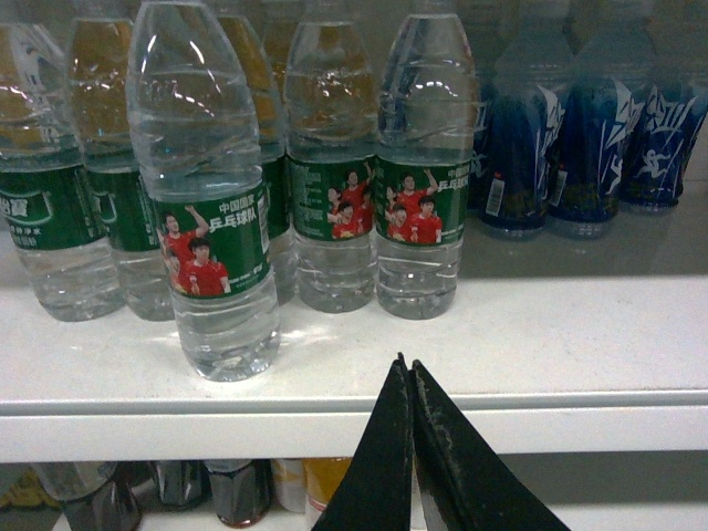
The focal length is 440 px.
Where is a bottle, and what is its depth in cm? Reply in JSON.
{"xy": [193, 121], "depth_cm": 20.1}
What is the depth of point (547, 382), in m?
0.272
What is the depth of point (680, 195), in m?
0.544
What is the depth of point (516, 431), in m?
0.263
